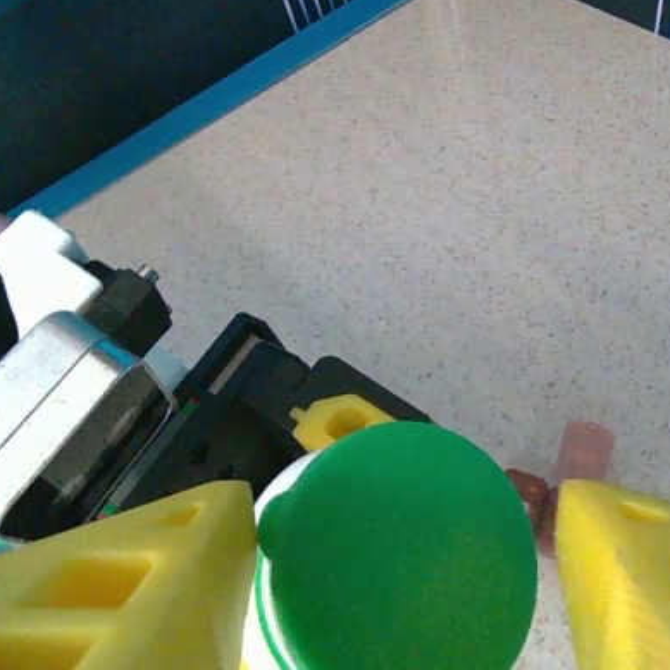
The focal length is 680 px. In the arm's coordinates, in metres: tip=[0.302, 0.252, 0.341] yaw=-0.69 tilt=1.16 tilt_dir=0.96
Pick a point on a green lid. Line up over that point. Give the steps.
Green lid: pixel (398, 545)
Where the gripper would land: (405, 514)
Error right in the image ≈ -0.001 m
Error up in the image ≈ -0.006 m
Image right, in the arm's axes = (cos(yaw), sin(yaw)) = (cos(-0.69), sin(-0.69)) = (0.771, -0.637)
Image up, in the arm's axes = (-sin(yaw), cos(yaw)) = (0.637, 0.771)
Move = error right × image right + error up × image up = -0.001 × (0.771, -0.637) + (-0.006) × (0.637, 0.771) = (-0.005, -0.004) m
Goal = tip + move = (0.302, 0.252) + (-0.005, -0.004) = (0.297, 0.248) m
Distance to move = √((-0.005)² + (-0.004)²) = 0.006 m
Lined up before moving (within 0.02 m)? 0.006 < 0.02, so yes
